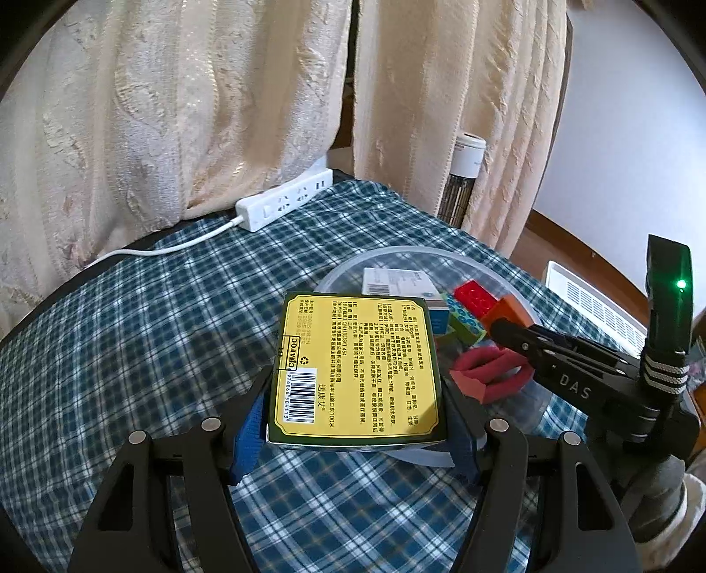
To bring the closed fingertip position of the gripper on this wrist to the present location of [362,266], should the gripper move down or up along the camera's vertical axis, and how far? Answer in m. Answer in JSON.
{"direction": "up", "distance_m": 0.067}

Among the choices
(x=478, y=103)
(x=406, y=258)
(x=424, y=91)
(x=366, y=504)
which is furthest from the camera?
(x=478, y=103)

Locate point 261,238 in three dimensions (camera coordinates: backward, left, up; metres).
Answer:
(-0.352, 0.127, 0.083)

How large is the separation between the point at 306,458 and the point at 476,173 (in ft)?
2.190

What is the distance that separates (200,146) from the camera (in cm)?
29.5

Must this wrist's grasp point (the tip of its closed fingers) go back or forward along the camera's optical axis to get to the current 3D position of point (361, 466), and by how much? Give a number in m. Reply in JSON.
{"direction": "forward", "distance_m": 0.035}

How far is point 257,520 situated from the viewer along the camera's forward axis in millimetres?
129

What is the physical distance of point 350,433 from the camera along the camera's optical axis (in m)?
0.085

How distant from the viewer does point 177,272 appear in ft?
0.964

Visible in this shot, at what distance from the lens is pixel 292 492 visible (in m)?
0.148

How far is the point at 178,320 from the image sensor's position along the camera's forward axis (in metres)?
0.243

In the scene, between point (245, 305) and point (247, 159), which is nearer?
point (245, 305)

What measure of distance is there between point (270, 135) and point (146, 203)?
0.659ft

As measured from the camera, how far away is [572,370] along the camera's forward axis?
0.099 metres

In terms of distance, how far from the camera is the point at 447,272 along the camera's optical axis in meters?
0.315

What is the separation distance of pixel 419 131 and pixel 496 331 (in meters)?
0.450

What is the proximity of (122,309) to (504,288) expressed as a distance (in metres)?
0.451

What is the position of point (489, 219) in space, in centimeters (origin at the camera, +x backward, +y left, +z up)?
(-113.6, -64.1, 37.4)

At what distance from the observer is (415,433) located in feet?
0.287

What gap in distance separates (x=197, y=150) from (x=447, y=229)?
388mm

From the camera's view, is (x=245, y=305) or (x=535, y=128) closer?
(x=245, y=305)

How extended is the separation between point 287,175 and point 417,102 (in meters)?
0.305

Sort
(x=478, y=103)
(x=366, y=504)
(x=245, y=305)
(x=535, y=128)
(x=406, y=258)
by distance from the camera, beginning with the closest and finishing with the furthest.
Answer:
1. (x=366, y=504)
2. (x=245, y=305)
3. (x=406, y=258)
4. (x=478, y=103)
5. (x=535, y=128)

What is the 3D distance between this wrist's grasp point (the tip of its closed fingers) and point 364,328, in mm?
31

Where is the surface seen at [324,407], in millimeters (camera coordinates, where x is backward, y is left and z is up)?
(-90, 10, -38)

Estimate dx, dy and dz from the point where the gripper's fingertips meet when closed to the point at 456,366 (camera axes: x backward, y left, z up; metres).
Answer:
(-0.077, -0.084, -0.021)

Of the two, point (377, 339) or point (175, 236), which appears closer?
point (377, 339)
